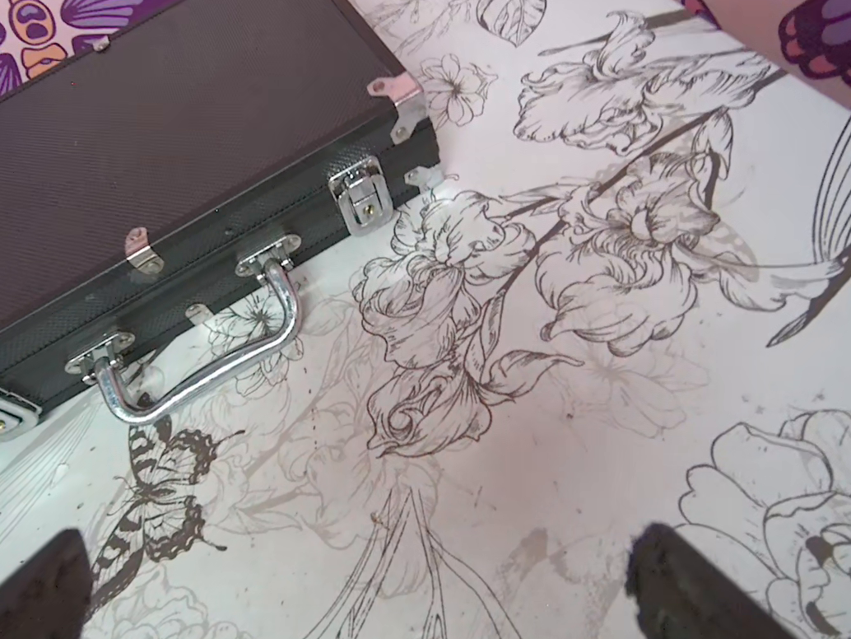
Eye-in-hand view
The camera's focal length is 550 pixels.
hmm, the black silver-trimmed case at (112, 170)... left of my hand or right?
Looks like left.
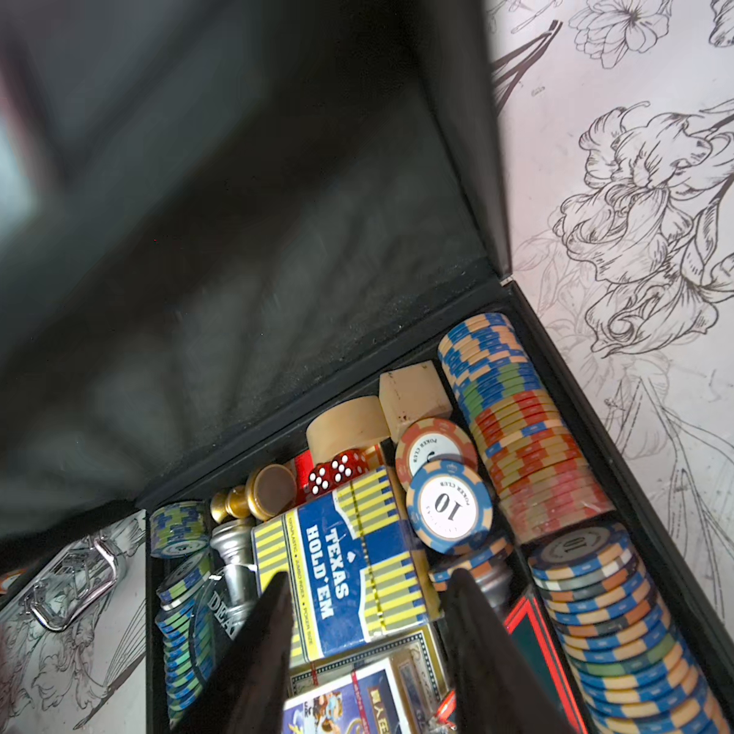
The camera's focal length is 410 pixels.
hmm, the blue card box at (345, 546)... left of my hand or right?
Looks like left.
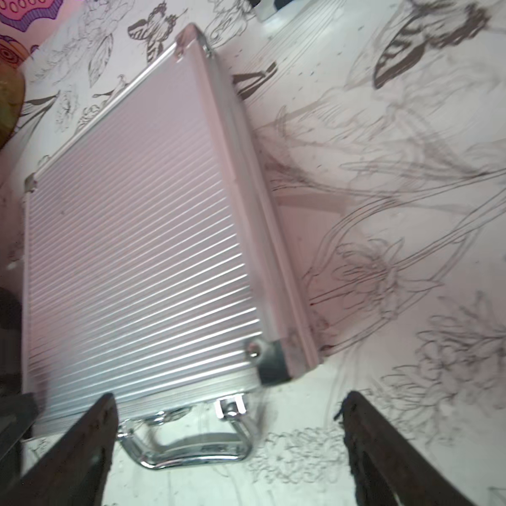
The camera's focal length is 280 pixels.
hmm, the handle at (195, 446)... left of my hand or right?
Looks like left.
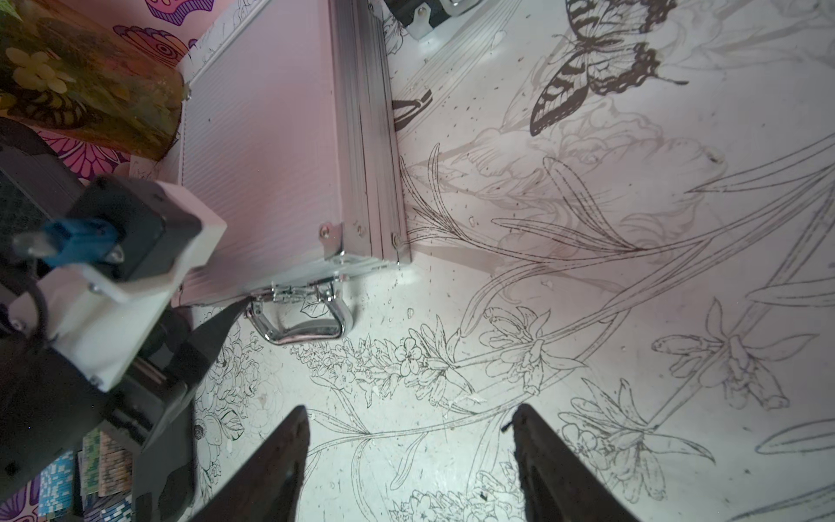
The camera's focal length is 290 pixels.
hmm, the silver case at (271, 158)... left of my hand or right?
Looks like left.
